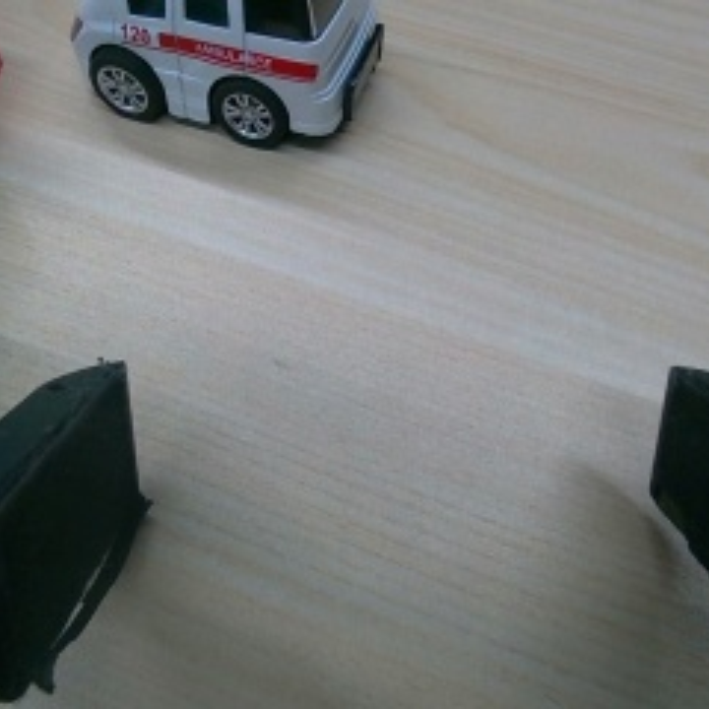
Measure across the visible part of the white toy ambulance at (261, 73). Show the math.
True span ≈ 6.0 cm
Edges: (87, 73), (370, 73)
Span in pixels = 370 - 87 = 283 px
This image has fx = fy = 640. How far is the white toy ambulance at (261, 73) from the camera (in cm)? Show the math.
Depth = focal length × true span / span in pixels = 640 × 6.0 / 283 = 13.6 cm
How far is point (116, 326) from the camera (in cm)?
11.7
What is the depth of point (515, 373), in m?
0.12
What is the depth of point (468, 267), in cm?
12.6
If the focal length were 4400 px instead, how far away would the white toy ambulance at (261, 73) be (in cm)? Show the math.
Depth = focal length × true span / span in pixels = 4400 × 6.0 / 283 = 93.3 cm
